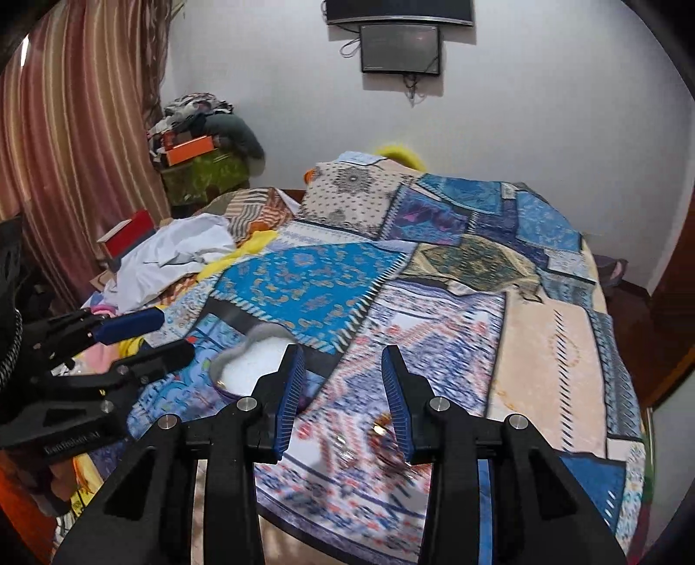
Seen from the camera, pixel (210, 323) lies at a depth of 32.1 cm.
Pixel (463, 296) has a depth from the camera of 32.9 cm.
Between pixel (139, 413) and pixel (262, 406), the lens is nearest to pixel (262, 406).
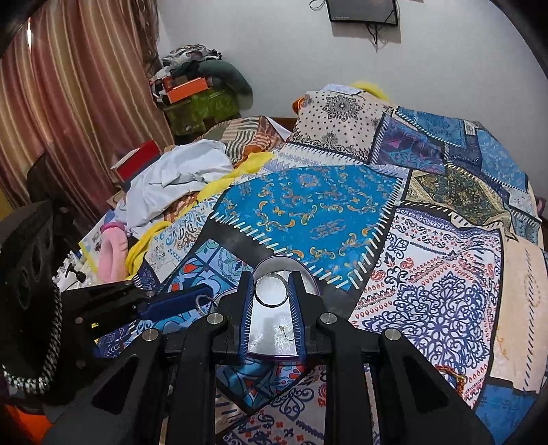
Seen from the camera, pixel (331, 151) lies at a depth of 46.4 cm.
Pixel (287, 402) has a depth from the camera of 11.0 cm.
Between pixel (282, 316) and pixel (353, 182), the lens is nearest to pixel (282, 316).
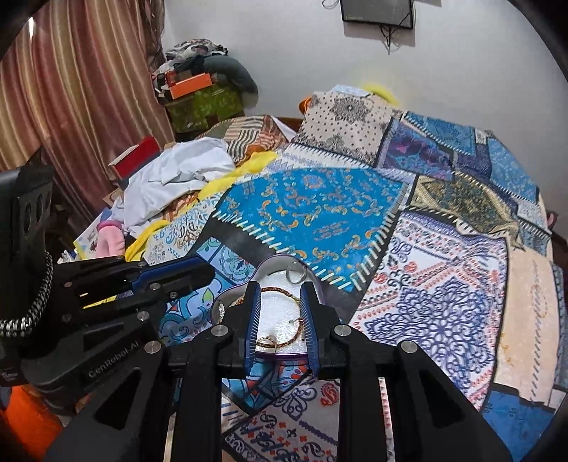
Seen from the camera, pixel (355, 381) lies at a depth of 5.0 cm.
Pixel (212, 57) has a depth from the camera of 107.6 cm.
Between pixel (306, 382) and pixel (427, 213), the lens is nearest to pixel (306, 382).
